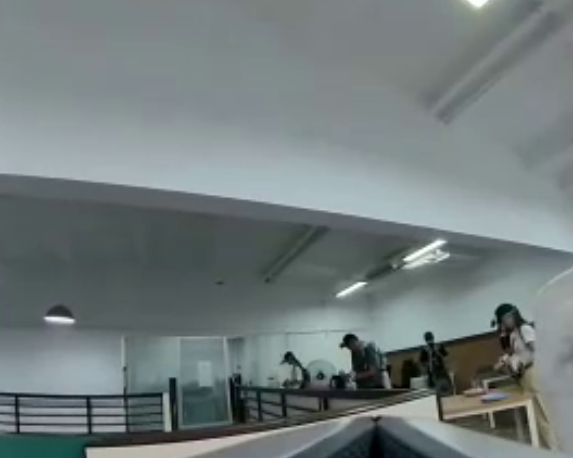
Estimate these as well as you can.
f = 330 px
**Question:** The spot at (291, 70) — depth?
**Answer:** I'd say 96.8 inches.

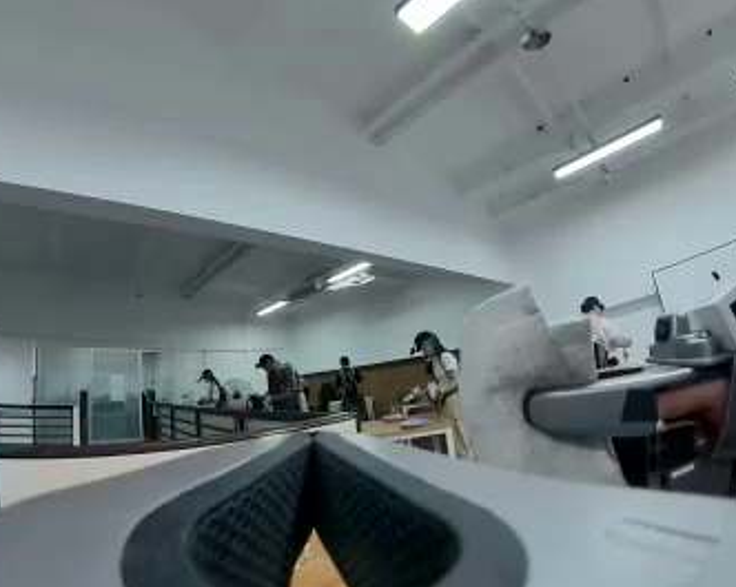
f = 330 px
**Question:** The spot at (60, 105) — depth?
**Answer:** I'd say 46.5 inches.

